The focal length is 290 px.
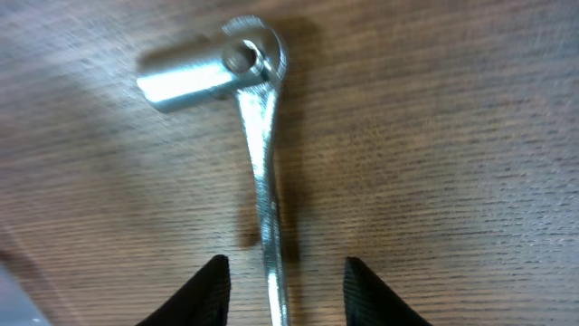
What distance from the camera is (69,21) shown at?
8.5 centimetres

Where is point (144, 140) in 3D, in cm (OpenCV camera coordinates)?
(-4.7, -0.7, 9.6)

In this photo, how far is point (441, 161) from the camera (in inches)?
3.28

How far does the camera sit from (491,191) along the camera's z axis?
8.4cm

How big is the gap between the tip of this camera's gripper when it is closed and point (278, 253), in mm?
6

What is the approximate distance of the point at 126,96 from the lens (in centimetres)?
9.1

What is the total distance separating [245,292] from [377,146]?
0.075 meters

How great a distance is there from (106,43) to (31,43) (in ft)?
0.085

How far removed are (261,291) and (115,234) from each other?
61 mm

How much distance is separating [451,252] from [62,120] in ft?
0.444

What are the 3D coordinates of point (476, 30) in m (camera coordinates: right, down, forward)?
(0.046, -0.032, 0.071)

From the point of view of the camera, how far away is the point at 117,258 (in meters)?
0.118

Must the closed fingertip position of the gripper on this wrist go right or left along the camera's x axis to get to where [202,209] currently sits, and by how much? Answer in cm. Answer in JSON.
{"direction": "left", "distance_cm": 2.9}

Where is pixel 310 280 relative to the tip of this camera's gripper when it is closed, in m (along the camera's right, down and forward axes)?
(0.009, 0.008, 0.011)

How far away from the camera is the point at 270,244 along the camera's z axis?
96mm

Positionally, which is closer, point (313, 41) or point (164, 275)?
point (313, 41)

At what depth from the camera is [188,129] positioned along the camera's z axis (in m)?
0.092

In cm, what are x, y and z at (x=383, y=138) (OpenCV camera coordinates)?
(2.7, -0.7, 8.3)

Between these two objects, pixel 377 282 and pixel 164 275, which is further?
pixel 164 275

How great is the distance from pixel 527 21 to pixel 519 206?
50mm

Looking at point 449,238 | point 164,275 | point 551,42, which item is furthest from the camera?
point 164,275

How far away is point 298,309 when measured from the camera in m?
0.112

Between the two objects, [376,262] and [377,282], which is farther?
[376,262]

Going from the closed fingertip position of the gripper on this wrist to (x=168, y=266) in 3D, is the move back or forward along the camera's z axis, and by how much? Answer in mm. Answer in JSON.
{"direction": "forward", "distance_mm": 20}

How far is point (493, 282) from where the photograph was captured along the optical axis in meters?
0.095

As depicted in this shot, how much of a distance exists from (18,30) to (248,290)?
0.114m

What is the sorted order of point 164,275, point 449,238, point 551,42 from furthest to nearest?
point 164,275 → point 449,238 → point 551,42
